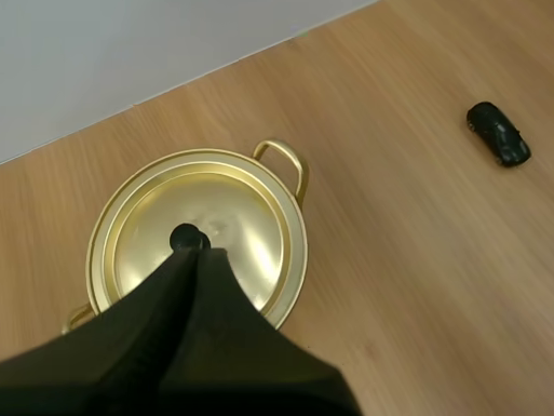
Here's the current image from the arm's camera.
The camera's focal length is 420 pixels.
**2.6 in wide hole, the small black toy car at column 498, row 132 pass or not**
Yes

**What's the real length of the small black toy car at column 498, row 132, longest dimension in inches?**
2.7 in

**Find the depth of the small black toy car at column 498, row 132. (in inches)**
15.0 in

